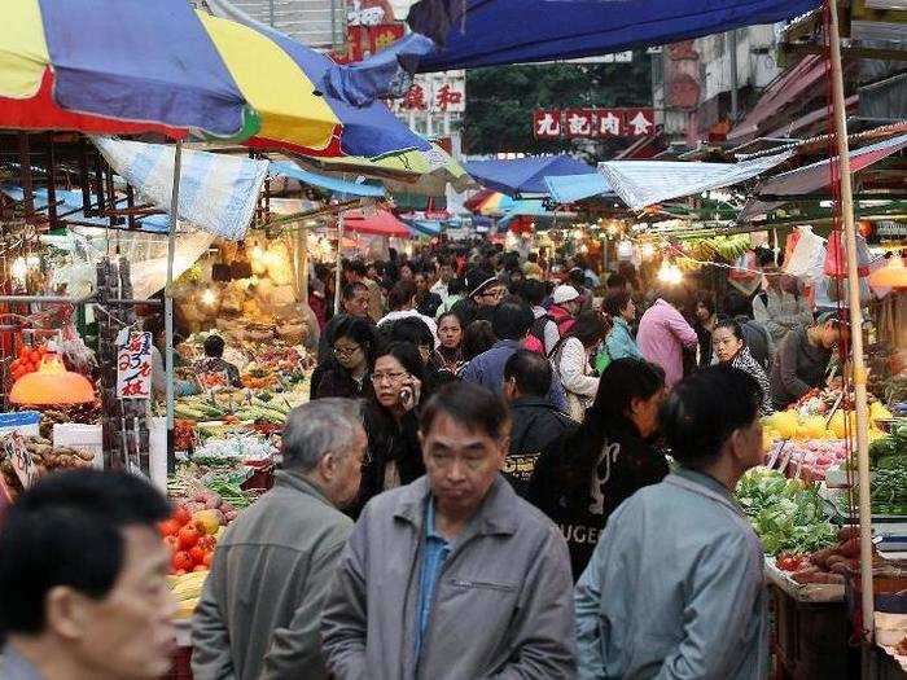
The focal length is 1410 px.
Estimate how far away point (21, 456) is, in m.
6.660
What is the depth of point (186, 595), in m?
5.943
